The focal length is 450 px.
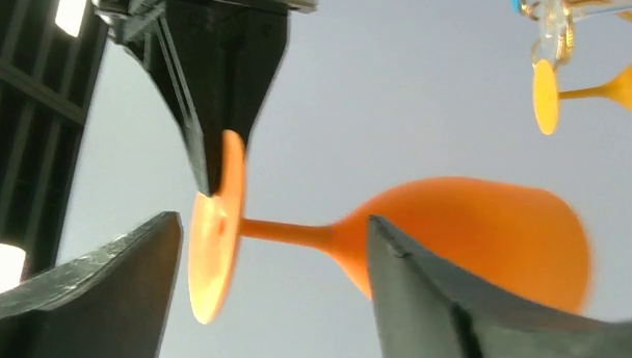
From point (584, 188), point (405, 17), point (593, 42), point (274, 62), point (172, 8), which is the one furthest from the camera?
point (405, 17)

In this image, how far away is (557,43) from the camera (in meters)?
0.396

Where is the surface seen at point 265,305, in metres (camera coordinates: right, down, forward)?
(-0.087, 0.214, 0.764)

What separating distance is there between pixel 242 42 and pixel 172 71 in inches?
1.54

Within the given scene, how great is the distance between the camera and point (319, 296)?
2.447 ft

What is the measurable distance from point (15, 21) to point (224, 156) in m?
3.215

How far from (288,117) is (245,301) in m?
0.353

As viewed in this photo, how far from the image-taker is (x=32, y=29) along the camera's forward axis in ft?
8.948

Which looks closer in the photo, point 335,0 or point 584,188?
point 584,188

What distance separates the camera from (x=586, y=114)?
2.431 ft

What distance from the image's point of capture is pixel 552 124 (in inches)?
17.86

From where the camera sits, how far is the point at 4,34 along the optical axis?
2574 millimetres

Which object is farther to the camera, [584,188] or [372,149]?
[372,149]

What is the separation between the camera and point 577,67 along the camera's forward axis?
0.770 m

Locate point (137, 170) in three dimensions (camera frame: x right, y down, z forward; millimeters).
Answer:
(-352, -18, 864)

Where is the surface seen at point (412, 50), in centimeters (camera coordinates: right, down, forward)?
(17.9, -24.1, 85.3)

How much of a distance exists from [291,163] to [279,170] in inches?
1.04

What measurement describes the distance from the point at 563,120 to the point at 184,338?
2.418 feet

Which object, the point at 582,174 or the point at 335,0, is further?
the point at 335,0

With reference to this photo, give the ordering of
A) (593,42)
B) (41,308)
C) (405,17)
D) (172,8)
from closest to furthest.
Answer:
(41,308) < (172,8) < (593,42) < (405,17)

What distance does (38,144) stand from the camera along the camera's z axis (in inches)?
98.48

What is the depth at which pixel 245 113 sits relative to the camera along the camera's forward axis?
0.613ft

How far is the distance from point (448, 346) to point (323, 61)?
0.854 metres
